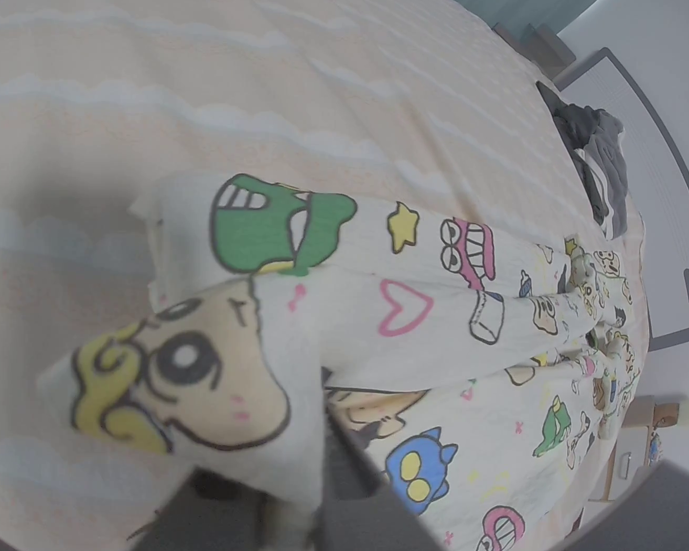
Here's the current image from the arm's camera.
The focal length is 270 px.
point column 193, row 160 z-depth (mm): 93
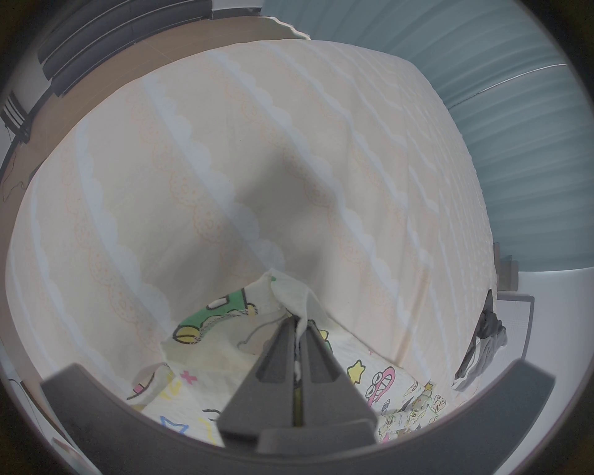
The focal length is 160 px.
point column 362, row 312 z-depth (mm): 130
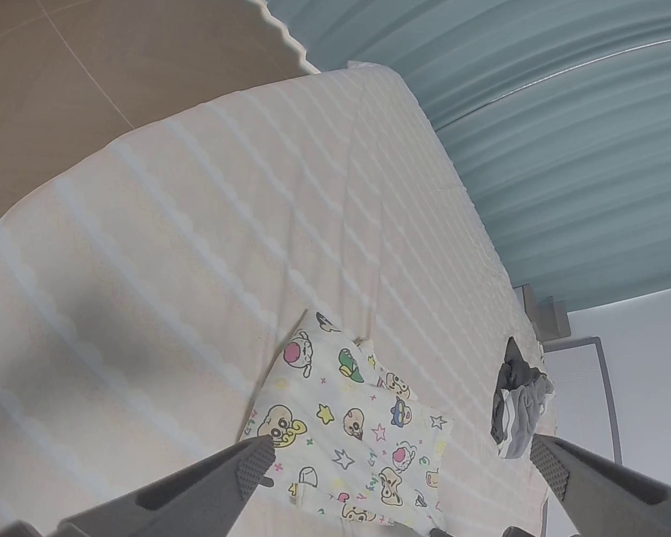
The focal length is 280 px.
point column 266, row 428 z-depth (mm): 241
